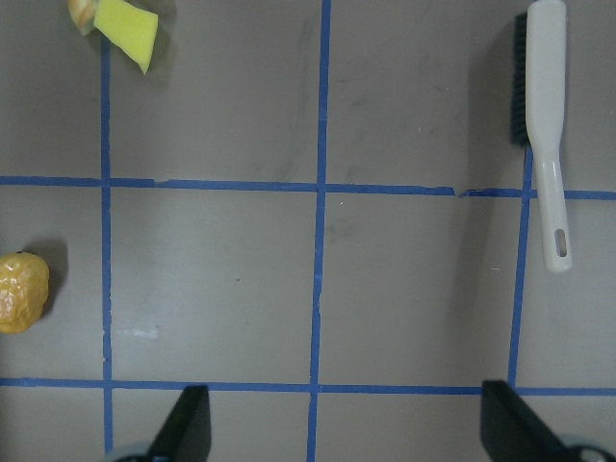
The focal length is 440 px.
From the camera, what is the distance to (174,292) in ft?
1.711

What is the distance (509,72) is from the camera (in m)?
0.502

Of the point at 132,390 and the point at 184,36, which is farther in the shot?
the point at 132,390

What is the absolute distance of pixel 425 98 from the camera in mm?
504

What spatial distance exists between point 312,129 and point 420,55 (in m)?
0.146

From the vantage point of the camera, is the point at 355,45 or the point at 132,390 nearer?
the point at 355,45

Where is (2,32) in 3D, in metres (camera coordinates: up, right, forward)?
(0.217, -0.345, 0.488)

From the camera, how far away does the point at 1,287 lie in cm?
47.0

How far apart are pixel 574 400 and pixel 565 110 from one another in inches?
13.78

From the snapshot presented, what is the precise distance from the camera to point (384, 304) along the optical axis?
527 millimetres

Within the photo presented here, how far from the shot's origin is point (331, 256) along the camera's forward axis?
520mm

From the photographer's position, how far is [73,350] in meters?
0.527

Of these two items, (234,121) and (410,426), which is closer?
(234,121)

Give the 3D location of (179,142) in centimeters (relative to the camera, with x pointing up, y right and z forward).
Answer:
(9.6, -15.2, 50.4)

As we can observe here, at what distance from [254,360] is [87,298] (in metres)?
0.209

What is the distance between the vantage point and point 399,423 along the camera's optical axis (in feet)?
1.777

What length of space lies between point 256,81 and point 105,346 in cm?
35.6

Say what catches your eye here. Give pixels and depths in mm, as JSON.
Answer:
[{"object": "taped table", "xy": [415, 280], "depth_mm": 525}]
